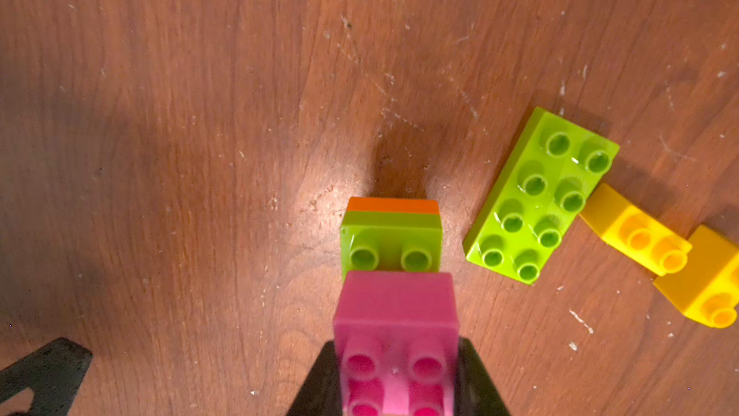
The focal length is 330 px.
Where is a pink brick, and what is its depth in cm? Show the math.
Position in the image: (396, 324)
Endpoints: (336, 348), (457, 351)
Apparent size = sqrt((457 - 336)**2 + (351 - 348)**2) = 121 px
True size ~ 3.0 cm
Distance from the camera = focal length * true size / apparent size = 330 * 3.0 / 121 = 8.2 cm
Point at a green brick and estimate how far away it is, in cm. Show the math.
Position in the image: (558, 162)
Endpoints: (500, 273), (578, 126)
Apparent size = sqrt((578 - 500)**2 + (273 - 126)**2) = 166 px
True size ~ 6.2 cm
Distance from the camera = focal length * true size / apparent size = 330 * 6.2 / 166 = 12.3 cm
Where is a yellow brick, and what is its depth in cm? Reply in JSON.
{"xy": [724, 275], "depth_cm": 12.6}
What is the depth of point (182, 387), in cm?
18.1
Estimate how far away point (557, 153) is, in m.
0.117
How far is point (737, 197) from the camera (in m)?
0.136
